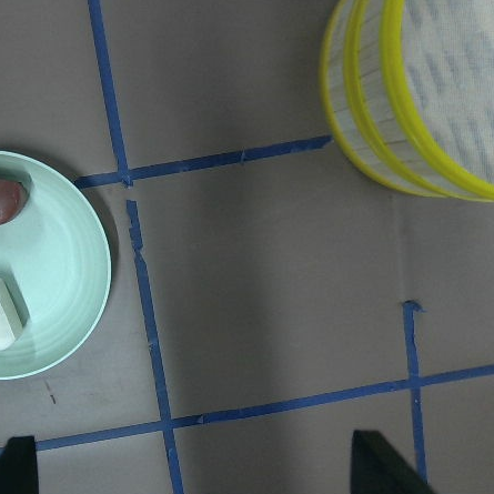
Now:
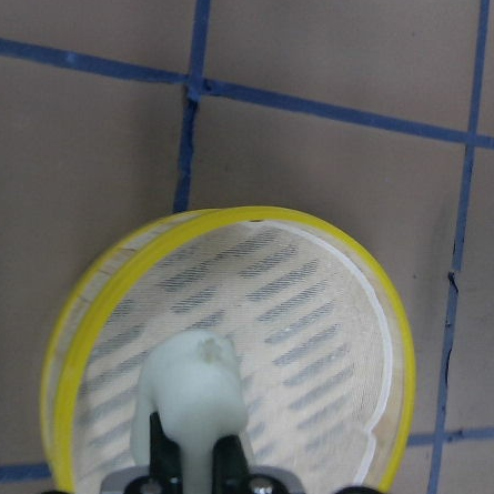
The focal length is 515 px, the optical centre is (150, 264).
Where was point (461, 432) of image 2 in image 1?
out of view
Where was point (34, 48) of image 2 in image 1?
out of view
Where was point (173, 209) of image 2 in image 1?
out of view
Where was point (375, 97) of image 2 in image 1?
out of view
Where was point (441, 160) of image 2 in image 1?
out of view
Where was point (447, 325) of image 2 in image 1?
out of view
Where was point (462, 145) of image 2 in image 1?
out of view
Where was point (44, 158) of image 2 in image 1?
out of view
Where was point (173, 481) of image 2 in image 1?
on the gripper
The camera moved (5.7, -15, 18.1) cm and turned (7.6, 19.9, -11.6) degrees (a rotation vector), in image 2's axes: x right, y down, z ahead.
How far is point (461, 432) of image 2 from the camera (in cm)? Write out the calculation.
Match in image 1: out of view, so can't triangulate
Depth by eye ~ 42.2 cm
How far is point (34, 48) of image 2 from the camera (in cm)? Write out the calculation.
Match in image 1: out of view, so can't triangulate
Depth by eye ~ 29.0 cm
